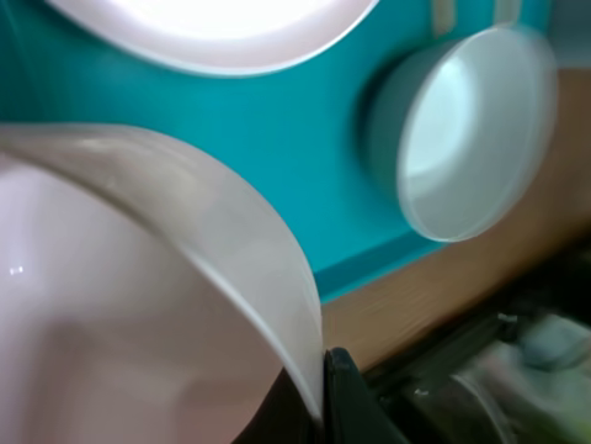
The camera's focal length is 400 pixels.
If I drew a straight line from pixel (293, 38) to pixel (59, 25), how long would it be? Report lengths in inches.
About 3.5 inches

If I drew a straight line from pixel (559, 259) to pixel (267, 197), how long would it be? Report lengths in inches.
About 14.1 inches

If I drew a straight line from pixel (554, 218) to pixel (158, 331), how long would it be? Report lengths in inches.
About 16.0 inches

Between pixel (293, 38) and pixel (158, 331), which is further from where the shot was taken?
Pixel (293, 38)

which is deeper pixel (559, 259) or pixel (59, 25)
Pixel (559, 259)

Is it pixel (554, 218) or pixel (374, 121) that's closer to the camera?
Pixel (374, 121)

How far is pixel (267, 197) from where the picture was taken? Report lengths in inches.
About 8.6 inches

